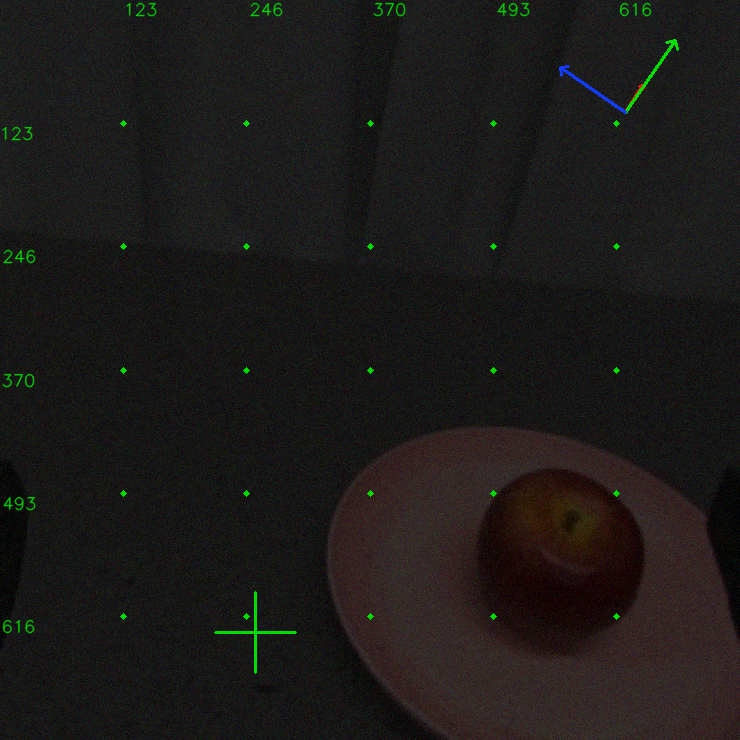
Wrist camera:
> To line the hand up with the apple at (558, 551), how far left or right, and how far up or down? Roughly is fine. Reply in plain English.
Jog 5 inches right and 8 inches down.
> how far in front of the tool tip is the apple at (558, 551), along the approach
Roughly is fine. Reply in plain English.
About 8 inches, forward only.
